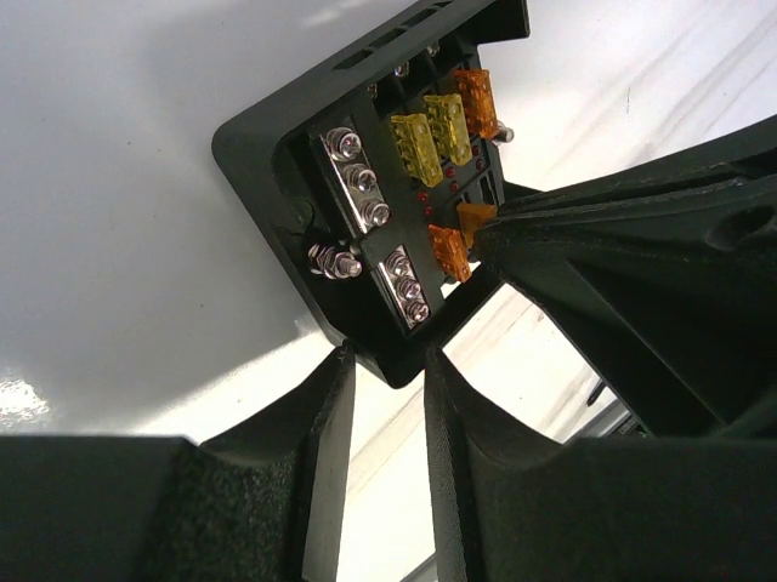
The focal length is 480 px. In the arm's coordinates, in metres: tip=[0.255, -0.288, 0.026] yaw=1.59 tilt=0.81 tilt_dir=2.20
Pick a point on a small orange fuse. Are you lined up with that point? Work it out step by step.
Small orange fuse: pixel (449, 247)
Spot straight below the gripper: (369, 350)
Offset right in the picture ~ 0.025 m
Offset up in the picture ~ 0.032 m
Picture right, in the arm's axes = (cos(yaw), sin(yaw)) = (cos(1.59), sin(1.59)) = (-0.019, 1.000)
Picture up, in the arm's axes = (-sin(yaw), cos(yaw)) = (-1.000, -0.019)
Move = offset right * picture right + offset up * picture up = 0.025 * (-0.019, 1.000) + 0.032 * (-1.000, -0.019) = (-0.032, 0.024) m
New position = tip + move = (0.255, -0.288) + (-0.032, 0.024) = (0.223, -0.264) m
Distance to move = sqrt((-0.032)**2 + 0.024**2) = 0.040 m
Lined up (within 0.02 m)? 0.040 >= 0.02, so no
